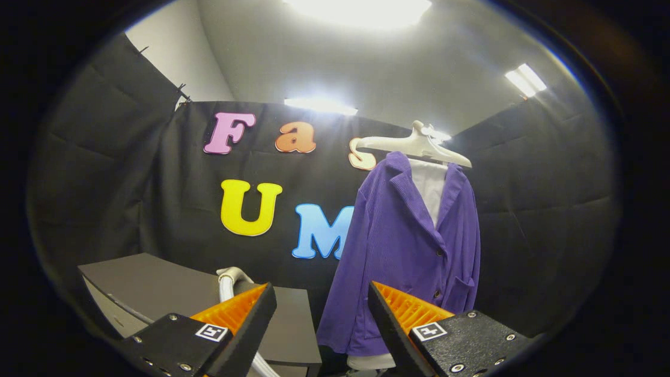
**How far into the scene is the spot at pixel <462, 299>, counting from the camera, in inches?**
I'd estimate 13.8 inches.

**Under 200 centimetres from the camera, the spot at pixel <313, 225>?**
yes

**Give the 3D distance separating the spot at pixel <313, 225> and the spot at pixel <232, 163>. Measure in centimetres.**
~55.8 centimetres

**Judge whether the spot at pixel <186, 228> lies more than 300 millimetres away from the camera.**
yes

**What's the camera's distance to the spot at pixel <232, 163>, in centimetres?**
It's roughly 91.5 centimetres from the lens.

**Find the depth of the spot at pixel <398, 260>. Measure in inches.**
Close to 15.1 inches.

